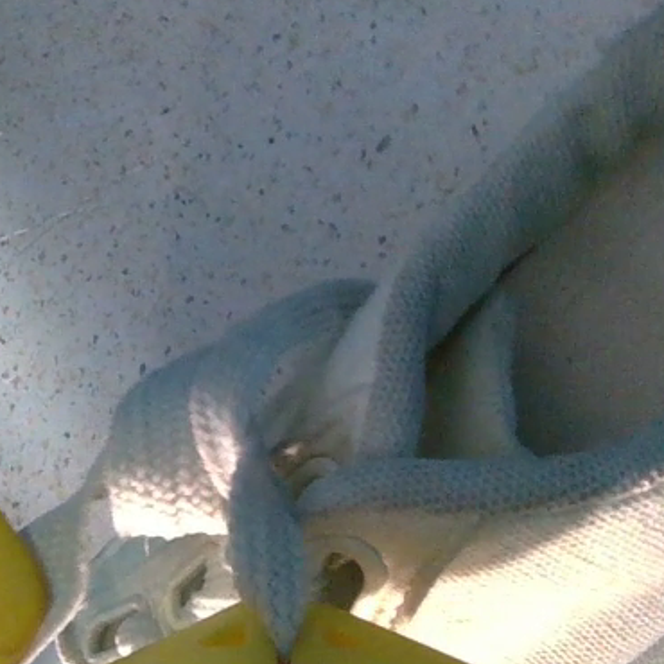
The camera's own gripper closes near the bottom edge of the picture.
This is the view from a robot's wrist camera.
Forward distance along the tool axis, fingertips to the sneaker near column 336, row 465, in centimeters? Just the number.
1.5
side-to-side offset of the sneaker near column 336, row 465 from fingertips
Give it in centimeters.
right 0.7
